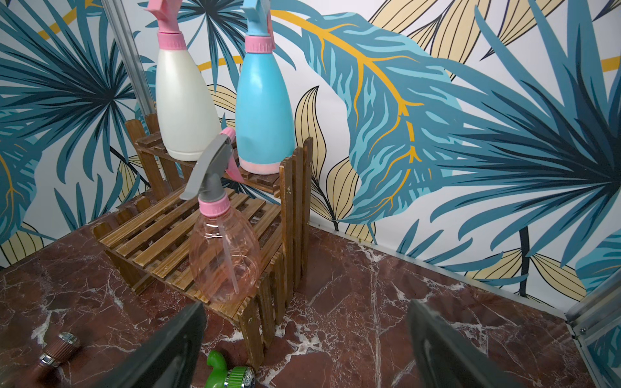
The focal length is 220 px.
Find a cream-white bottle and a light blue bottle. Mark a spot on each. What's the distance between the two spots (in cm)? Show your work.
Cream-white bottle: at (188, 120), depth: about 29.8 cm
Light blue bottle: at (264, 116), depth: about 26.5 cm
Difference across the image: about 10.9 cm
Depth difference = 29.8 - 26.5 = 3.3 cm
Straight-line distance = sqrt(difference across the image^2 + depth difference^2) = sqrt(10.9^2 + 3.3^2) = 11.4 cm
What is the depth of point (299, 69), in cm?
47.4
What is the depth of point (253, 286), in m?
0.290
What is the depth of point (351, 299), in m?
0.456
